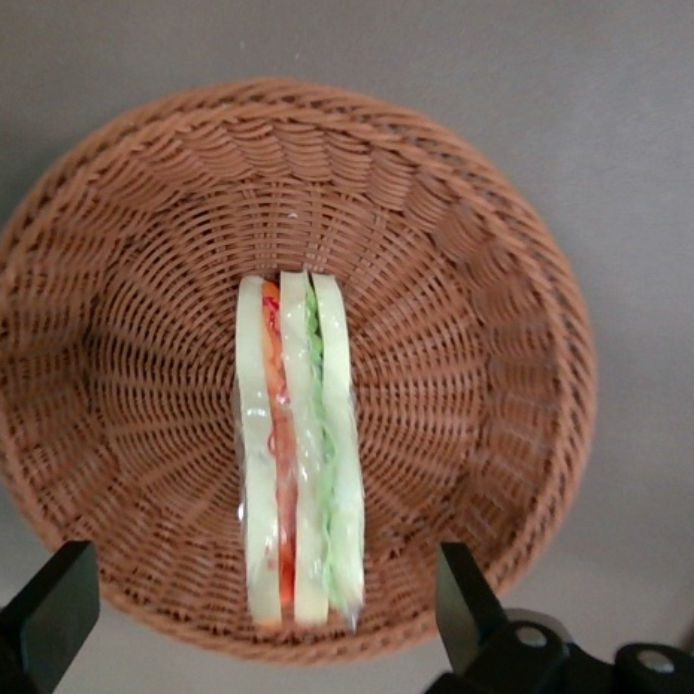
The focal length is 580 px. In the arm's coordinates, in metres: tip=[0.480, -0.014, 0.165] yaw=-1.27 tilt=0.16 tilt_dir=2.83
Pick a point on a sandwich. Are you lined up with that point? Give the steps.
Sandwich: pixel (299, 448)
Going straight down, the gripper lands at: (300, 440)
Offset right in the picture ≈ -0.001 m
Offset up in the picture ≈ -0.003 m
Picture right, in the arm's axes = (cos(yaw), sin(yaw)) = (cos(-1.27), sin(-1.27)) = (0.296, -0.955)
Picture up, in the arm's axes = (-sin(yaw), cos(yaw)) = (0.955, 0.296)
Move = offset right · picture right + offset up · picture up = -0.001 · (0.296, -0.955) + (-0.003) · (0.955, 0.296) = (-0.003, 0.000) m
New position = tip + move = (0.480, -0.014) + (-0.003, 0.000) = (0.477, -0.014) m
Distance to move = √((-0.003)² + 0.000²) = 0.003 m
Lined up (within 0.02 m)? 0.003 < 0.02, so yes
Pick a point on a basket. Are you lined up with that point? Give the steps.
Basket: pixel (118, 373)
Going straight down, the gripper lands at: (300, 440)
Offset right in the picture ≈ -0.108 m
Offset up in the picture ≈ 0.002 m
Picture right, in the arm's axes = (cos(yaw), sin(yaw)) = (cos(-1.27), sin(-1.27)) = (0.296, -0.955)
Picture up, in the arm's axes = (-sin(yaw), cos(yaw)) = (0.955, 0.296)
Move = offset right · picture right + offset up · picture up = -0.108 · (0.296, -0.955) + 0.002 · (0.955, 0.296) = (-0.030, 0.104) m
New position = tip + move = (0.480, -0.014) + (-0.030, 0.104) = (0.450, 0.090) m
Distance to move = √((-0.030)² + 0.104²) = 0.108 m
Lined up (within 0.02 m)? 0.108 ≥ 0.02, so no
